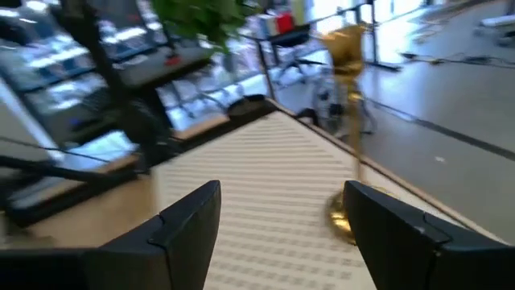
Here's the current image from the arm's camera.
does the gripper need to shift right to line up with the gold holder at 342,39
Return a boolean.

true

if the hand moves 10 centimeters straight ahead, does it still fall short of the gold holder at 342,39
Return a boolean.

false

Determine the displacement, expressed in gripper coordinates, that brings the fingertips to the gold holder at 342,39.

right 3.7 centimeters, up 6.0 centimeters and forward 7.1 centimeters

